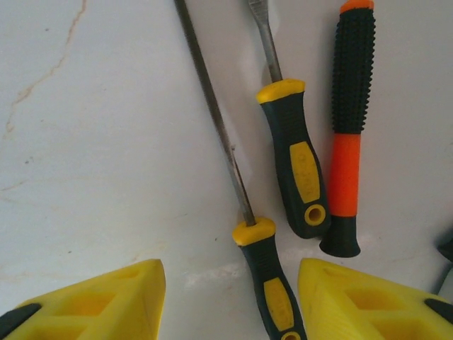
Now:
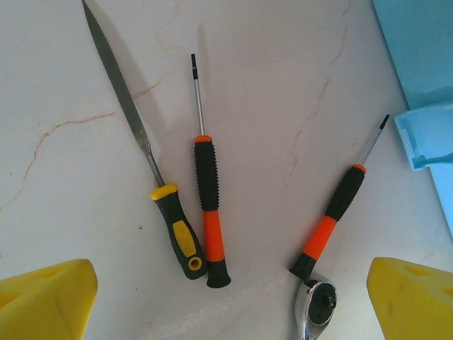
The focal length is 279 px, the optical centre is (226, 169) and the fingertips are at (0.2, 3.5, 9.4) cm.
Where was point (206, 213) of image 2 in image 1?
[340, 138]
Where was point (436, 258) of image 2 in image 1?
out of view
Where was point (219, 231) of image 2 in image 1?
[355, 169]
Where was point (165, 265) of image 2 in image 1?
[262, 211]
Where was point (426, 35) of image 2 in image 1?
out of view
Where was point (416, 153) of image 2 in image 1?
out of view
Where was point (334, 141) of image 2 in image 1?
out of view
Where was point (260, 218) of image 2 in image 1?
[412, 162]
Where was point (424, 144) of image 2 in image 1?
out of view
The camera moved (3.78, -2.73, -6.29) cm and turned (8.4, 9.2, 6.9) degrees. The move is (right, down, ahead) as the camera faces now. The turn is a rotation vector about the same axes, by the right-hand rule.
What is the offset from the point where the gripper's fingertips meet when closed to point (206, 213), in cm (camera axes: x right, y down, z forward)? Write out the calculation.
Match in image 1: (340, 138)
Lens distortion: small
Corrected for the turn = (340, 138) rotated by (-8.4, -9.2, -6.9) degrees = (288, 169)
Parallax in x = 288 - 206 = 82 px
Pixels from centre = 288 - 226 = 62 px
Depth = (focal length * move right - pixels from centre * move ahead) / parallax = (279 * 3.78 - 62 * (-6.29)) / 82 = (1054.62 - (-389.98)) / 82 = 1444.6 / 82 = 17.6 cm
Right of the camera = (x - centre x) * depth / focal length = (206 - 226) * 17.6 / 279 = -1.3 cm
Down from the camera = (y - centre y) * depth / focal length = (213 - 169) * 17.6 / 279 = 2.8 cm
From the fingertips = (right, down, depth) - fingertips = (-1.3, 2.8, 17.6) - (0.2, 3.5, 9.4) = (-1.5, -0.7, 8.2) cm
Would the fingertips close on that exact spot? no
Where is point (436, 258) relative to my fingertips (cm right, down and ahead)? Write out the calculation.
Match in image 1: out of view, so can't triangulate
Estimated depth ~ 24.9 cm
Right of the camera ~ 18.9 cm
Down from the camera ~ 8.1 cm
From the fingertips = (right, down, depth) - fingertips = (18.9, 8.1, 24.9) - (0.2, 3.5, 9.4) = (18.7, 4.6, 15.5) cm
Would the fingertips close on that exact spot? no
